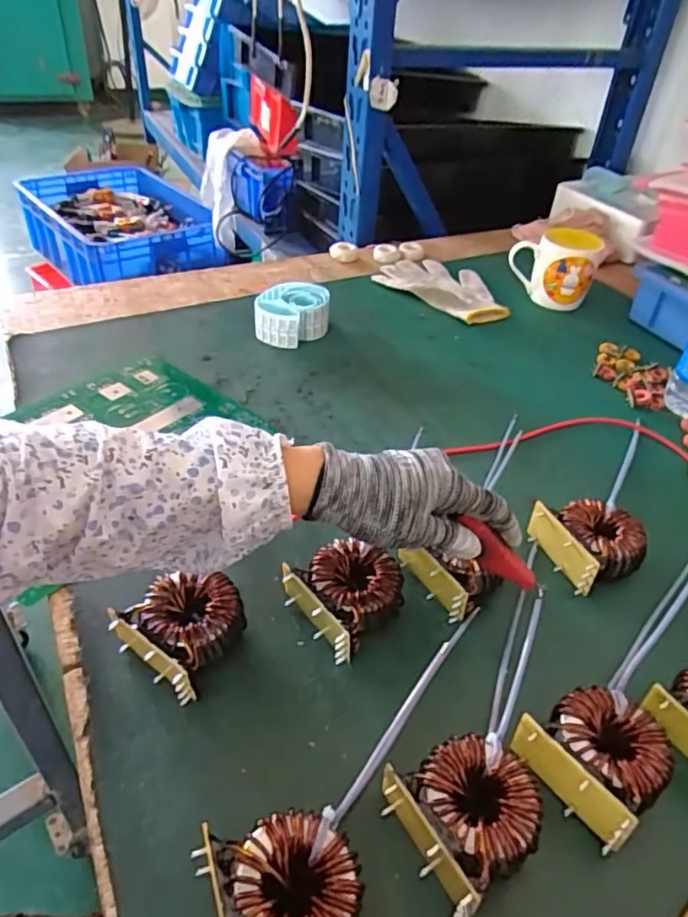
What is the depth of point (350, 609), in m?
0.440
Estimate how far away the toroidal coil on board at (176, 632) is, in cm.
42.7
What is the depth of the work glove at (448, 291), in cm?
90.7
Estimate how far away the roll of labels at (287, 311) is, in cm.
78.2
